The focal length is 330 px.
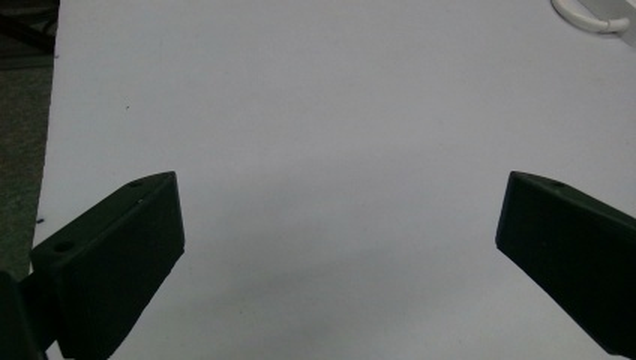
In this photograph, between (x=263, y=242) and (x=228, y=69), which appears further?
(x=228, y=69)

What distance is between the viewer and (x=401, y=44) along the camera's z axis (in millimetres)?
269

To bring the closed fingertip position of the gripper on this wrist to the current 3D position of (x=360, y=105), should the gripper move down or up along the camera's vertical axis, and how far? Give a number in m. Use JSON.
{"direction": "up", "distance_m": 0.055}

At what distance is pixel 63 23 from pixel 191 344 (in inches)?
9.72

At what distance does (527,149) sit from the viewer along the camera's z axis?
0.228 m

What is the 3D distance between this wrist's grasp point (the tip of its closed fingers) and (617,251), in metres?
0.070

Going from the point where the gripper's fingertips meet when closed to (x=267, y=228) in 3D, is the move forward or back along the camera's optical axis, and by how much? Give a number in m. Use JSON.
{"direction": "forward", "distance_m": 0.067}

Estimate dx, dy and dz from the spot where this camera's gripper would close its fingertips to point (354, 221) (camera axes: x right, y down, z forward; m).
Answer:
(0.011, 0.021, 0.075)

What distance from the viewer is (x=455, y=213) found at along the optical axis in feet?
0.643

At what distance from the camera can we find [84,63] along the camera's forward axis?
0.726 feet

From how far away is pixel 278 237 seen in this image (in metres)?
0.177

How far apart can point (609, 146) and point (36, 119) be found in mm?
1179

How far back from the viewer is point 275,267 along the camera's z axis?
16.9 centimetres

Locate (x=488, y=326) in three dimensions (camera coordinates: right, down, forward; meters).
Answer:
(0.087, 0.075, 0.166)

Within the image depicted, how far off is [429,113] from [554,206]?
0.168 metres

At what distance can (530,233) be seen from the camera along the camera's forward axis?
0.275 feet

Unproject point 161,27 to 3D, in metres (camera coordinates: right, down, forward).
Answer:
(-0.120, -0.117, 0.247)

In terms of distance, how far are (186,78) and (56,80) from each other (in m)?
0.082

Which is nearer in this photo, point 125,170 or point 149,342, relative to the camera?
point 149,342

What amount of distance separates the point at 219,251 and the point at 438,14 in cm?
27.9

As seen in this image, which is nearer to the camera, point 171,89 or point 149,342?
point 149,342

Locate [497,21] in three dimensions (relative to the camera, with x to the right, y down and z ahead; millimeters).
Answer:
(167, -148, 301)

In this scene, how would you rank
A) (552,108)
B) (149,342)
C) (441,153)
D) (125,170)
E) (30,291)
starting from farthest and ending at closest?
1. (552,108)
2. (441,153)
3. (125,170)
4. (149,342)
5. (30,291)

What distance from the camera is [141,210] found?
0.074 m

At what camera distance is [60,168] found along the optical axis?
181 millimetres

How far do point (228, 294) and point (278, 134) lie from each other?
0.101 metres

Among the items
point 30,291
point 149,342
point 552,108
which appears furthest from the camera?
point 552,108
